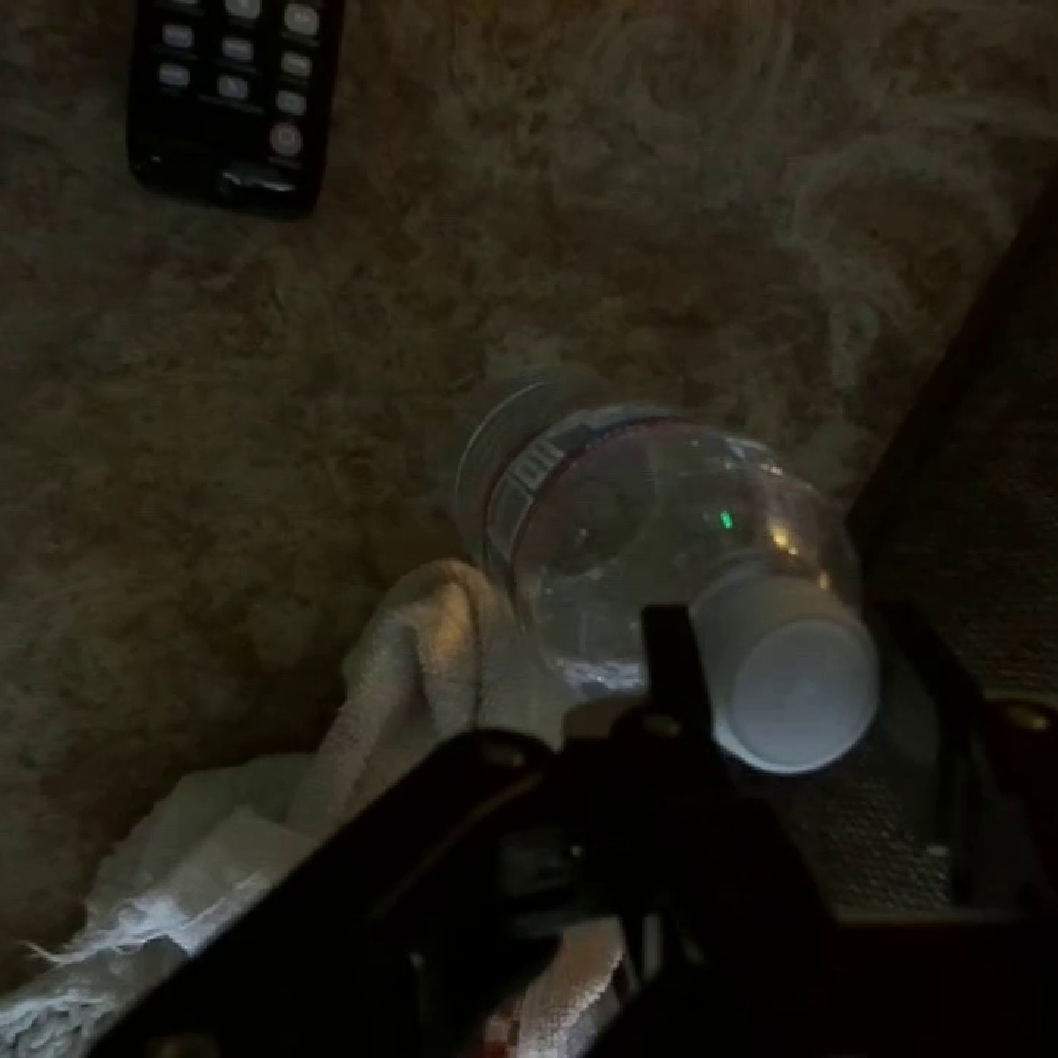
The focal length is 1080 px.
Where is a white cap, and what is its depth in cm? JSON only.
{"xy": [791, 656], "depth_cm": 15.7}
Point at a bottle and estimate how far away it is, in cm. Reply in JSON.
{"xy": [626, 509], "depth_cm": 19.5}
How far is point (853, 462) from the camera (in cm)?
37.2
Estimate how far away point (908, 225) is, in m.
0.358
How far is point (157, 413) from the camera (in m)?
0.305
